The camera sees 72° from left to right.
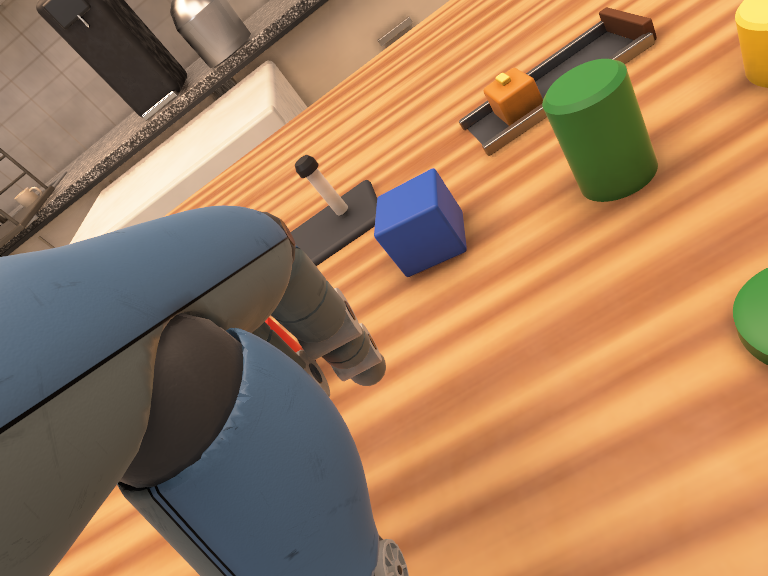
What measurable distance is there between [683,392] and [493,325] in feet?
0.429

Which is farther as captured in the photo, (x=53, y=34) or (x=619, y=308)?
(x=53, y=34)

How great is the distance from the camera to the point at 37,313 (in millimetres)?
87

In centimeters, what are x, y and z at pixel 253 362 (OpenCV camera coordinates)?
(-2.9, 1.7, 11.8)

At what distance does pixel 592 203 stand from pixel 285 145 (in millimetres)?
646

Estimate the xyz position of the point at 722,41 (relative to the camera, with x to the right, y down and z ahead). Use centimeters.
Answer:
(27.9, -20.3, 43.8)

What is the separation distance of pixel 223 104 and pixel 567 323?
2.024 metres

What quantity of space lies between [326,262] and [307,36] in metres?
1.910

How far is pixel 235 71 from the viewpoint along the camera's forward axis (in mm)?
2116

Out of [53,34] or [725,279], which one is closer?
[725,279]

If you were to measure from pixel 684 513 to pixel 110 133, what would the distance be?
3.097 meters

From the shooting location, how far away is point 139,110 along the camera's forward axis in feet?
7.273

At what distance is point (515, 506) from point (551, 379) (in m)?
0.078

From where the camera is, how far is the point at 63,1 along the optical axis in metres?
1.948

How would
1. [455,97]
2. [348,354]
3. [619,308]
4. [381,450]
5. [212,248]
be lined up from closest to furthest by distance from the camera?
[212,248]
[348,354]
[619,308]
[381,450]
[455,97]

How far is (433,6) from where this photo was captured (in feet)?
7.210

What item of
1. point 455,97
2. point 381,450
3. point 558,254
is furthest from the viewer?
point 455,97

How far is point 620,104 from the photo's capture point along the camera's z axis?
34.2 cm

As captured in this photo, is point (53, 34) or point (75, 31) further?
point (53, 34)

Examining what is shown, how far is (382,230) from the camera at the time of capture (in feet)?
1.426

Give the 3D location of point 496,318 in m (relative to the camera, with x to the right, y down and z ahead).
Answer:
(0.080, 0.022, 0.377)

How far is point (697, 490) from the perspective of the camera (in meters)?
0.239

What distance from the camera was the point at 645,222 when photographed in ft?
1.174
